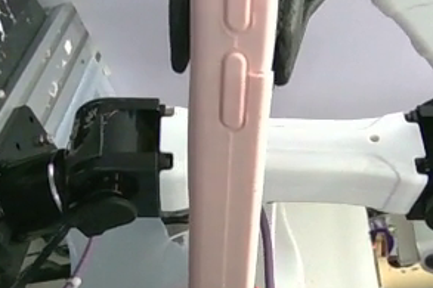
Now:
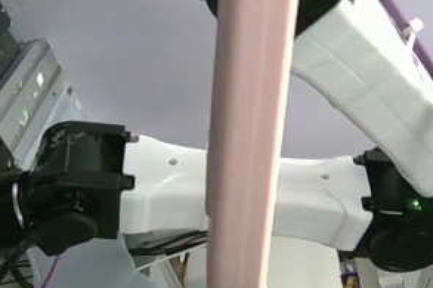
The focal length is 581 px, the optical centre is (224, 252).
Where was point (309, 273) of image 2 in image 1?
[338, 230]
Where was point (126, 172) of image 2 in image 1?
[163, 149]
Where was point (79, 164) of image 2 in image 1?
[114, 146]
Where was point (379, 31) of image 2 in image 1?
moved
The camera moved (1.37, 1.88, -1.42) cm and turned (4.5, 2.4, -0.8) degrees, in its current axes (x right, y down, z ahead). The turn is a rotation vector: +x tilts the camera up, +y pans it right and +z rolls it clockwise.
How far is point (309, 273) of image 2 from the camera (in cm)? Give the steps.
Same point in image 1: (338, 230)
Lens distortion: small
Corrected for the turn = (338, 230) rotated by (-4.5, -2.4, 0.8) degrees = (313, 277)
Shift in x = 313 − 309 = 4 px, too small to triangulate
Depth by eye ≈ 284.9 cm
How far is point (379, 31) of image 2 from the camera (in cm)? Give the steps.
Same point in image 1: it moved, so can't triangulate
Depth by eye ≈ 32.3 cm
